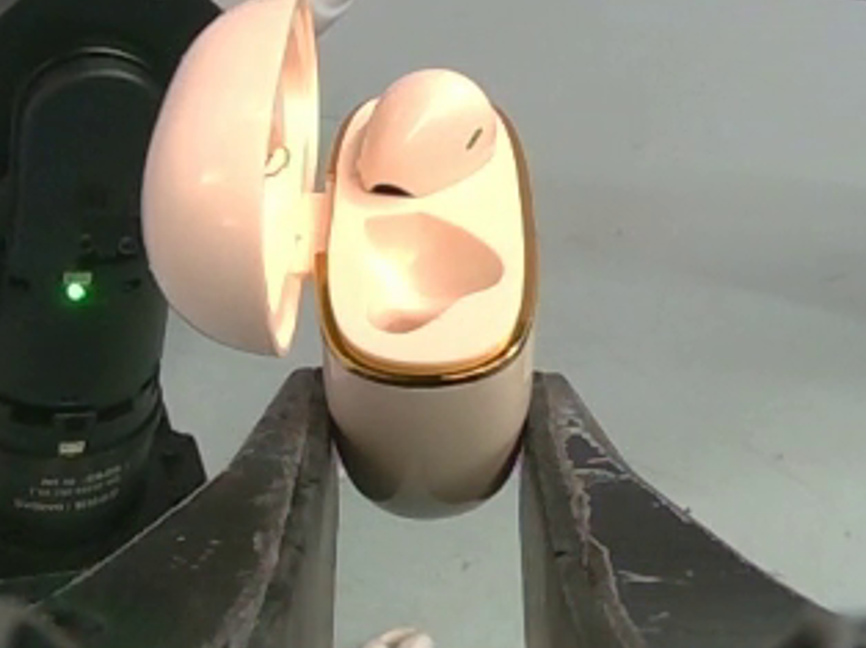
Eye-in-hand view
What's the minimum gripper opening that fits around the earbud near (431,130)? Report lengths in meters. -> ~0.017 metres
Report the depth value at the earbud near (431,130). Report lengths in meters. -> ~0.130 metres
distance from the beige charging case near (415,263) to the earbud near (431,130)? Report lengths in meters. -> ~0.017 metres
